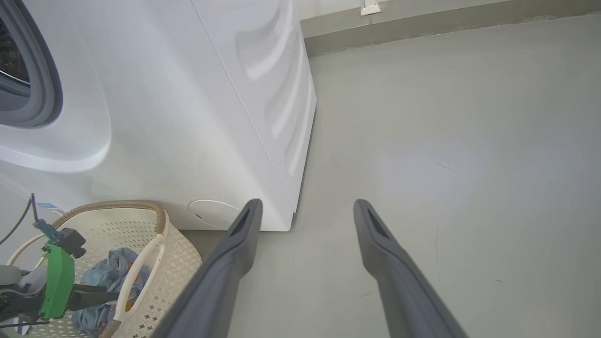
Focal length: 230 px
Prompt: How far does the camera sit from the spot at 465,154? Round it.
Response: 39 cm

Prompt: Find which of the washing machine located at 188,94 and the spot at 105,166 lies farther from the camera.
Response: The spot at 105,166

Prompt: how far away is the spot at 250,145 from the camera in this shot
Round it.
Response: 27 cm

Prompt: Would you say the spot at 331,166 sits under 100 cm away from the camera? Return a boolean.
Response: True

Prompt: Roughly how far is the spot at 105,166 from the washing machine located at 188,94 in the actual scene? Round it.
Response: 20 cm

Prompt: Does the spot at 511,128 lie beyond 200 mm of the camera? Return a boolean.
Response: True

